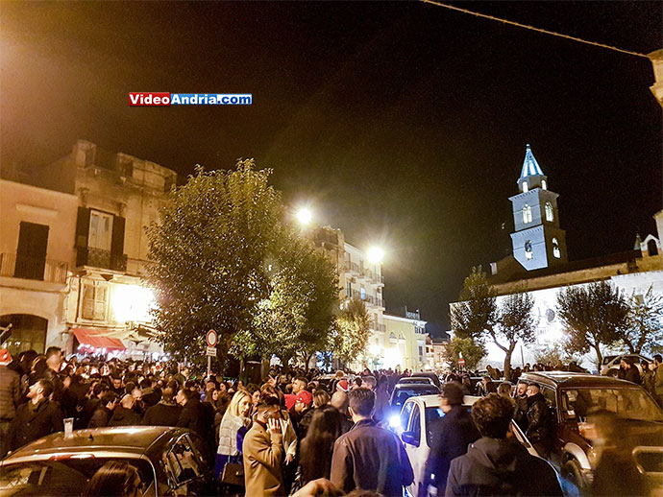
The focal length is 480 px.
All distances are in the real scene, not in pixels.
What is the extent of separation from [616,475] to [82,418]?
8.52 m

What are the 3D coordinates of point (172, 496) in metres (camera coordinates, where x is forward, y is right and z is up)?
(4.22, -1.39, -2.17)

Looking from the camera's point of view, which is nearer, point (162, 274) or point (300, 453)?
point (300, 453)

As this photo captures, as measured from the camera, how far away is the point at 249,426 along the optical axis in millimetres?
6555

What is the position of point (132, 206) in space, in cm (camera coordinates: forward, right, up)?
(2669, -1099, 230)

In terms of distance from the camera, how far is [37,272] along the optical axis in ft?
72.9

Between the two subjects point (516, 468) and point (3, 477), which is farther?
point (3, 477)

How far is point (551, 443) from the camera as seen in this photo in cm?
764

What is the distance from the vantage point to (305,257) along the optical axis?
26422 mm

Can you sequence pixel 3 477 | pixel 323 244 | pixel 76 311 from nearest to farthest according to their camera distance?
pixel 3 477 → pixel 76 311 → pixel 323 244

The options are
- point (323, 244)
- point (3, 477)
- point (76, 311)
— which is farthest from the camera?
point (323, 244)

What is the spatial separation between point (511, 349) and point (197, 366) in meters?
29.1

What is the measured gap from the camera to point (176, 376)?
1325cm

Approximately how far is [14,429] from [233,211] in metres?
11.9

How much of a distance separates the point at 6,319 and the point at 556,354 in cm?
4297

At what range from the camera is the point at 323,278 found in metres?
27.4

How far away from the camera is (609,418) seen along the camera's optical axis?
5809 millimetres

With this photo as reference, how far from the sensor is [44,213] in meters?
22.9

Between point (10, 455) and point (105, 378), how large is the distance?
7.69 metres

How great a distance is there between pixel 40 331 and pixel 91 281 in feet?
10.6

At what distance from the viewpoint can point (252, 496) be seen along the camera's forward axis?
4.71 m

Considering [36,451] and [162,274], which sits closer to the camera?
[36,451]

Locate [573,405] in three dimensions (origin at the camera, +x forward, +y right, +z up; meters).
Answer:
(7.98, 3.98, -2.59)
